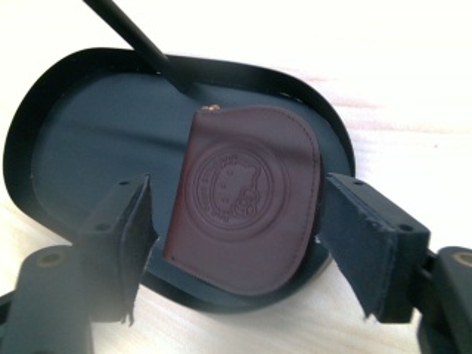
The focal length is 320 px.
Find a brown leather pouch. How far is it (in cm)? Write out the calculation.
Pixel: (247, 195)
Opposite edges: (226, 289), (267, 107)
Apparent span = sqrt((267 - 226)^2 + (289 - 107)^2) = 187 px
Real span ≈ 10.5 cm
Distance = focal length * real span / apparent span = 320 * 10.5 / 187 = 18.0 cm
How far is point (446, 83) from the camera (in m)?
0.18
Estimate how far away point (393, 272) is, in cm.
7.1
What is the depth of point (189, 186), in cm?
19.6
